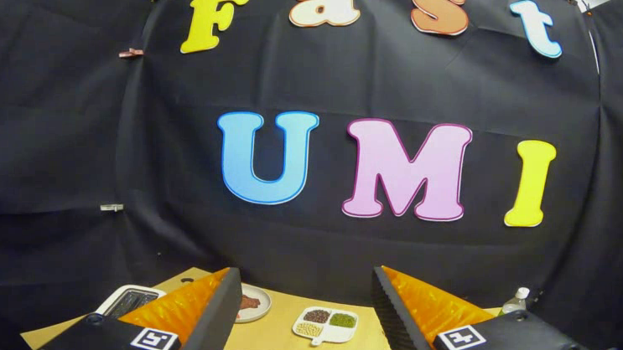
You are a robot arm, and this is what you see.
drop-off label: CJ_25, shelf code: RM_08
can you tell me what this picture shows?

two gripper fingers with orange inner sides reach toward a light wooden table with a few dishes on it, in front of a dark backdrop with big colorful letters.

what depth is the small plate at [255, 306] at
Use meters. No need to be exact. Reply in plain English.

The depth of the small plate at [255, 306] is 0.70 m.

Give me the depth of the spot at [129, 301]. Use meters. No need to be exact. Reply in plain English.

From where the picture was taken, the spot at [129, 301] is about 0.42 m away.

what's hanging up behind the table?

a black cloth with colorful letters on it is hanging behind the table.

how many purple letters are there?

just one

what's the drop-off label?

CJ_25

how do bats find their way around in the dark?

many bats use echolocation, making sounds and listening for the echoes.

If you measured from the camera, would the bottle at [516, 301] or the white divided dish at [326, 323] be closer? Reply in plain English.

Between the bottle at [516, 301] and the white divided dish at [326, 323], the one closer to the camera is the bottle.

